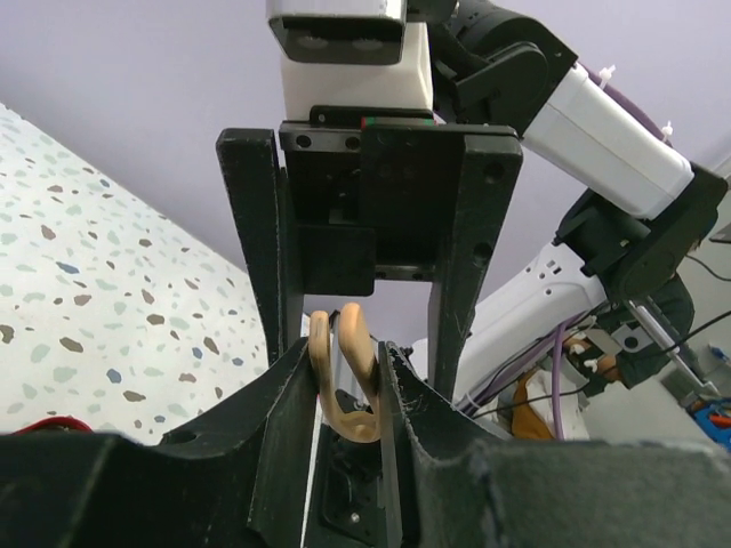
Check whether pixel (167, 109) lies at a greater depth than pixel (40, 400).
Options: Yes | No
Yes
How far would I have to move to get from pixel (40, 400) to pixel (350, 517) in a straight line?
Options: 7 inches | 12 inches | 19 inches | 4 inches
12 inches
distance pixel (217, 49) and pixel (167, 109)
Options: 1 inch | 2 inches | 4 inches
4 inches
camera to pixel (350, 517) distance pls
Options: 9 inches | 18 inches
18 inches
Checking: how far is pixel (396, 142) from my camera right now?
Options: 7 inches | 13 inches | 26 inches
7 inches
